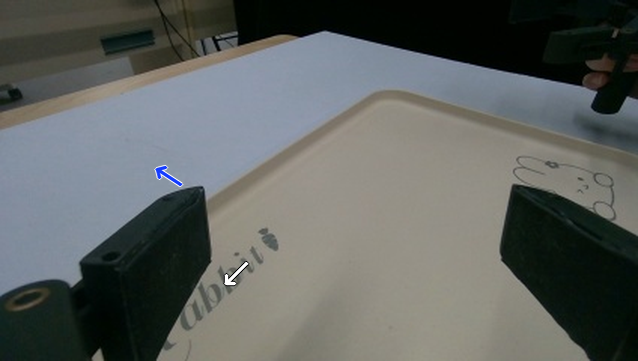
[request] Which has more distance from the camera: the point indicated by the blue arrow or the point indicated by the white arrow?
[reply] point indicated by the blue arrow
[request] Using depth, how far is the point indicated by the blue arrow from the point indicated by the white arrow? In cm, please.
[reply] 13
